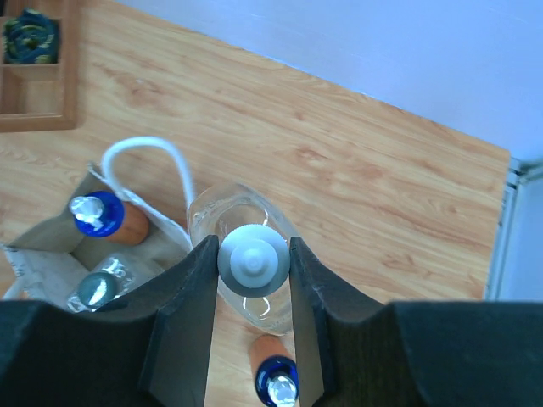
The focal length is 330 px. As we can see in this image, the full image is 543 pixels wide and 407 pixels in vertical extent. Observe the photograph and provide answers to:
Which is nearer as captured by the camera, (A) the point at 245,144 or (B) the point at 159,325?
(B) the point at 159,325

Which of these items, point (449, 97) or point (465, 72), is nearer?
point (465, 72)

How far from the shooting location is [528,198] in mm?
618

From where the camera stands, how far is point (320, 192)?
0.561 meters

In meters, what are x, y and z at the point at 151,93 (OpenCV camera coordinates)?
(-0.203, -0.186, 0.567)

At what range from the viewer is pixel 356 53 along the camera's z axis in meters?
0.522

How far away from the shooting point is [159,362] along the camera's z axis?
0.066 m

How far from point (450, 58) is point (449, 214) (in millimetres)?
259

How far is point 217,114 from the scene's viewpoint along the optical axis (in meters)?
0.571

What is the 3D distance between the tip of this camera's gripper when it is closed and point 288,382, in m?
0.260

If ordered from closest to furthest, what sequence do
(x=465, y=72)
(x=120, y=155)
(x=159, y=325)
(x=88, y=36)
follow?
(x=159, y=325)
(x=465, y=72)
(x=120, y=155)
(x=88, y=36)

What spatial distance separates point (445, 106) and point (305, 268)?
580mm

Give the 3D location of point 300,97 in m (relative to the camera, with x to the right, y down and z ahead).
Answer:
(0.057, -0.186, 0.594)

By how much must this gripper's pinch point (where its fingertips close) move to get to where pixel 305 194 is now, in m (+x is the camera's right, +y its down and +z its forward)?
(0.067, -0.031, 0.409)

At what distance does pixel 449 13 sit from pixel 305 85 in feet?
0.823

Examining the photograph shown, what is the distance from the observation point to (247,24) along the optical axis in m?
0.542

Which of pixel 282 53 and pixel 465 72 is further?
pixel 282 53

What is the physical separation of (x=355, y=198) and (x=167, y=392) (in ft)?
1.711

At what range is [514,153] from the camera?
622 mm

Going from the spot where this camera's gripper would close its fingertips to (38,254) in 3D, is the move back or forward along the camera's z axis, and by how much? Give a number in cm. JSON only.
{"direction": "forward", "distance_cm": 24.8}

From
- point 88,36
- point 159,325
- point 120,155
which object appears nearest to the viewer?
point 159,325

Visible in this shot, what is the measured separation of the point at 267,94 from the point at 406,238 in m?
0.349

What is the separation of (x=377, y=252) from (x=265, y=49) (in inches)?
15.87

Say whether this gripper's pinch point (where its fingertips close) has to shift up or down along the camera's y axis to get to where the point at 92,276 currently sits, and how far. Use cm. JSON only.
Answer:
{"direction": "down", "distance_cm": 5.6}

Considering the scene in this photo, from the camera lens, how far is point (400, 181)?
581mm

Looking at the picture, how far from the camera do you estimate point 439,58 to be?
475mm

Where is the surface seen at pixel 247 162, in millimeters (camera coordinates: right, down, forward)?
(-37, -66, 559)
